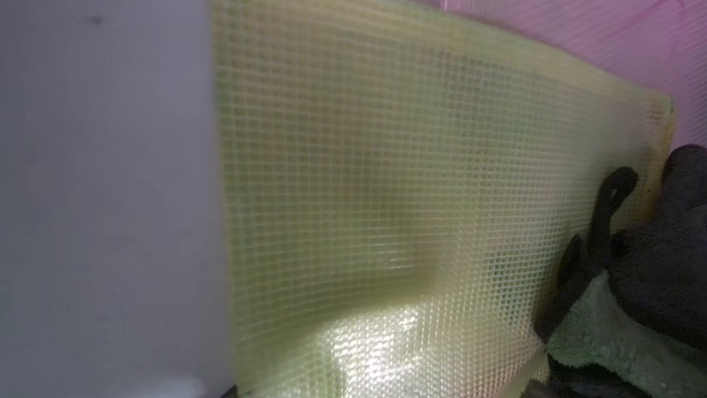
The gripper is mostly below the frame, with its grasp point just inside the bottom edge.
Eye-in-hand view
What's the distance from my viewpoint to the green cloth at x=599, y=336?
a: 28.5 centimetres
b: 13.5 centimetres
b
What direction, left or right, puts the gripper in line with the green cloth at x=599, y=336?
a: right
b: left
a
